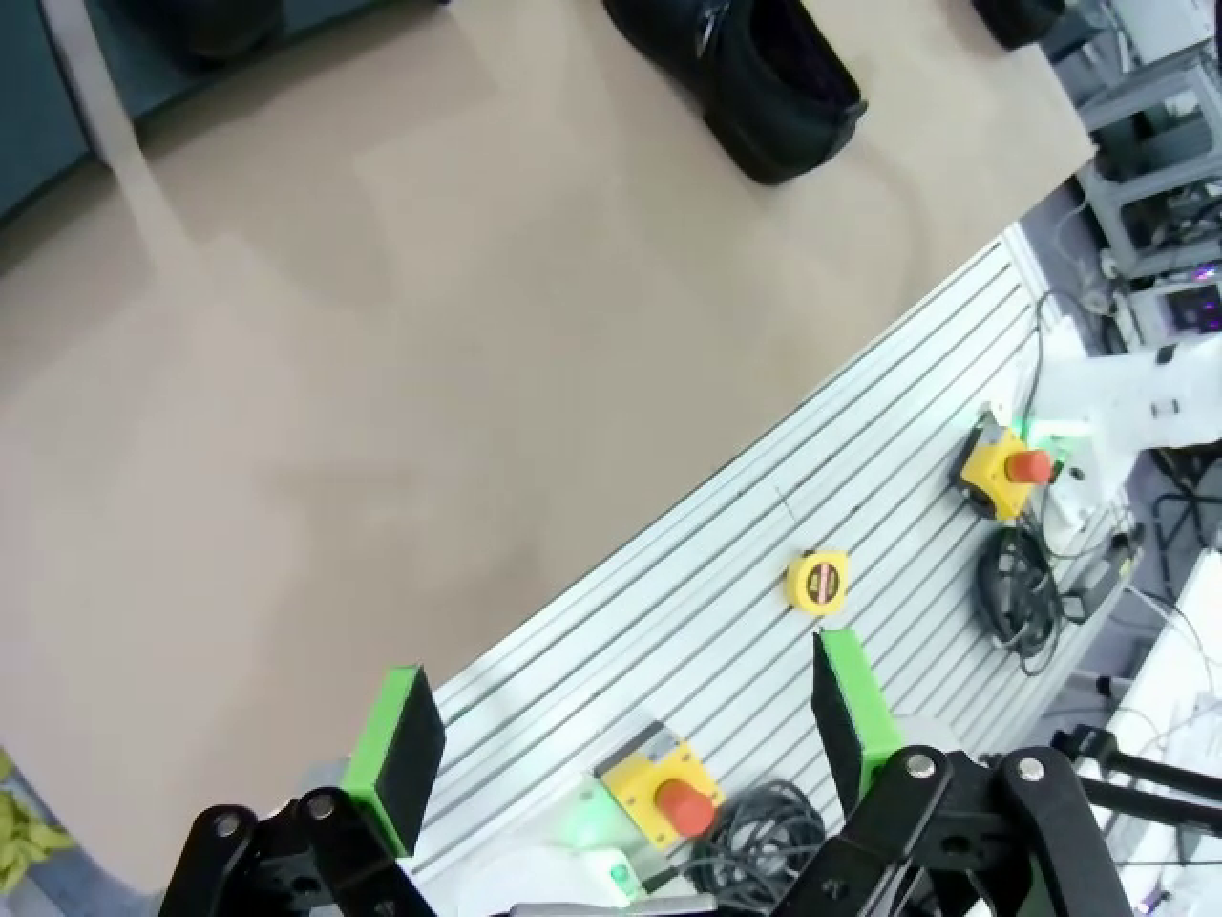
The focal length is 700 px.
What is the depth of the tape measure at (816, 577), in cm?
65.4
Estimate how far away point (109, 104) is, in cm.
31.3
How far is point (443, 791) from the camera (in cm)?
52.0
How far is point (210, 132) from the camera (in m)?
0.34
